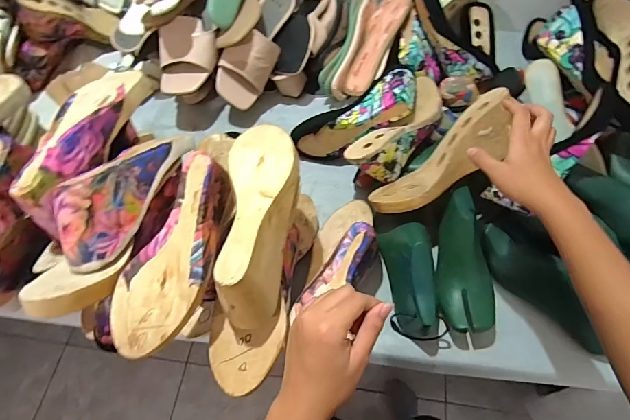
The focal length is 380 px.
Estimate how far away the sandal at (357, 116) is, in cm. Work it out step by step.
Edges: (298, 151), (416, 81)
Actual size ≈ 22.9 cm
Size in the image = √((416 - 298)² + (151 - 81)²) = 137 px
Depth = focal length · actual size / size in the image = 380 · 22.9 / 137 = 63.5 cm
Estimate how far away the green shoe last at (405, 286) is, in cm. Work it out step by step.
Edges: (399, 225), (426, 337)
Actual size ≈ 16.0 cm
Size in the image = √((426 - 399)² + (337 - 225)²) = 115 px
Depth = focal length · actual size / size in the image = 380 · 16.0 / 115 = 52.9 cm
